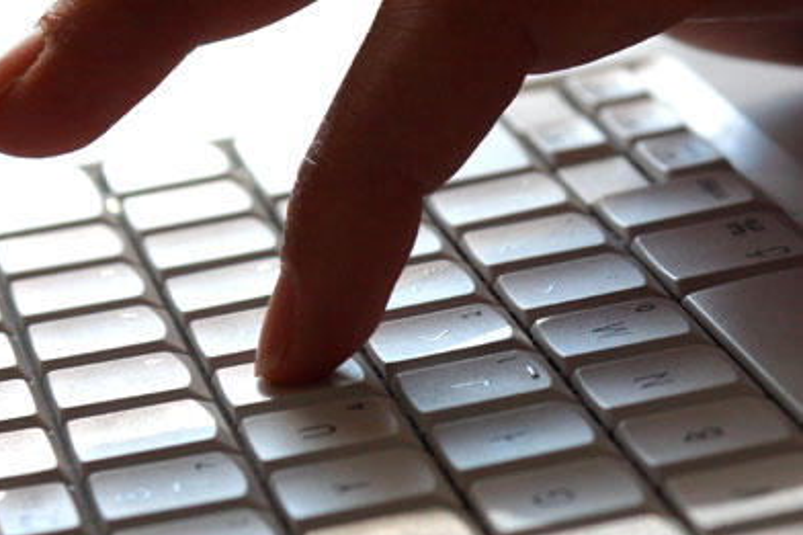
Looking at this photo, what's the depth of point (347,132), in cm?
26.7 cm
Does point (48,203) appear closer to the camera than the key cap at pixel (357,488) in this picture? Answer yes or no.
No
How far does the camera sit from point (246,312), in cm?
27.5 cm
distance camera point (455,13)
Give it in cm.
27.0 cm
How far off is the key cap at pixel (357,488) from point (347,132), in cm?
4.3 cm
